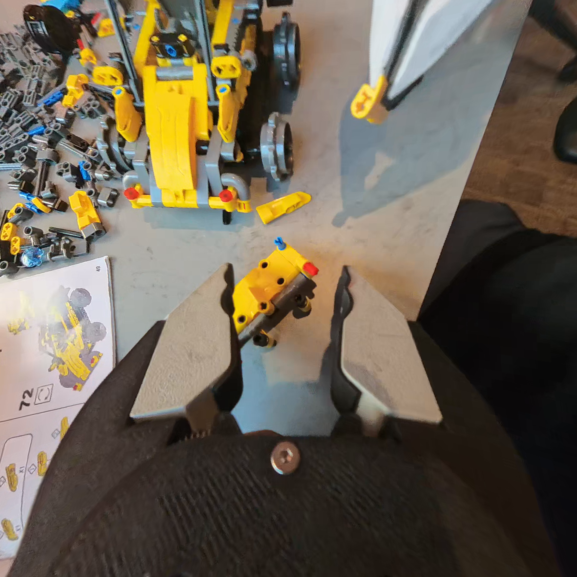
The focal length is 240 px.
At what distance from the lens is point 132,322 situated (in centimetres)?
17.2

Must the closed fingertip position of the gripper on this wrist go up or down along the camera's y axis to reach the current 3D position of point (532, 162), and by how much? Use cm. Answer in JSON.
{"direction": "up", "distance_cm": 42.5}

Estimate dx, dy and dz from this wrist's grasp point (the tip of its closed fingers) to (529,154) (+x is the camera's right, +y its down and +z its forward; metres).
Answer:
(0.845, -0.456, 0.698)

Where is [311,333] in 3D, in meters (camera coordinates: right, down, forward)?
(0.015, 0.029, 0.157)

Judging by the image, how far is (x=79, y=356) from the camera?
169 mm

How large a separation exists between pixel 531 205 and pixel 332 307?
1.072 meters

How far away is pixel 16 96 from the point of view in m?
0.216

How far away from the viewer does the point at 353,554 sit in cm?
3.9

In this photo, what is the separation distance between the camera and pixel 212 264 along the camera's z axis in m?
0.174

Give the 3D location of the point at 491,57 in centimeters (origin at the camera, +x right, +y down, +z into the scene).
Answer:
(15.1, -17.2, 18.1)

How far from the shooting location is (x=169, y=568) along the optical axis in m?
0.037

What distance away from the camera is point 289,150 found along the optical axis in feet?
0.532

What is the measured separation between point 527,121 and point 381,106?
4.067 feet

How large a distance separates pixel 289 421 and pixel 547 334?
0.150 metres

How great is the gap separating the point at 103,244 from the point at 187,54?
14.0cm

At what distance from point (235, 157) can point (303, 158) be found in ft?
0.188

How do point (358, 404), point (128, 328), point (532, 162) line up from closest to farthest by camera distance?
point (358, 404), point (128, 328), point (532, 162)

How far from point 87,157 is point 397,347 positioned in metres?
0.263

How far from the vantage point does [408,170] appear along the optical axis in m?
0.171

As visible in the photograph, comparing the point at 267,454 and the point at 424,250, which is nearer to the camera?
the point at 267,454

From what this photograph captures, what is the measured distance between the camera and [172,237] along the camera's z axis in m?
0.182

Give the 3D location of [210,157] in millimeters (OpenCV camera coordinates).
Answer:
(-47, -79, 146)

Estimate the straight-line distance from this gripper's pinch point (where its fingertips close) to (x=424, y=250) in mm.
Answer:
91

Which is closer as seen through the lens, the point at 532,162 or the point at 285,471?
the point at 285,471

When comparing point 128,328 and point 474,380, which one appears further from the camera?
point 128,328

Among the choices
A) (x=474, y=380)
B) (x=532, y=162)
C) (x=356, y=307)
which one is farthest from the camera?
(x=532, y=162)

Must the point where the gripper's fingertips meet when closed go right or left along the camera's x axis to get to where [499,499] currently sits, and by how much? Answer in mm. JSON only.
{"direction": "right", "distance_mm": 41}
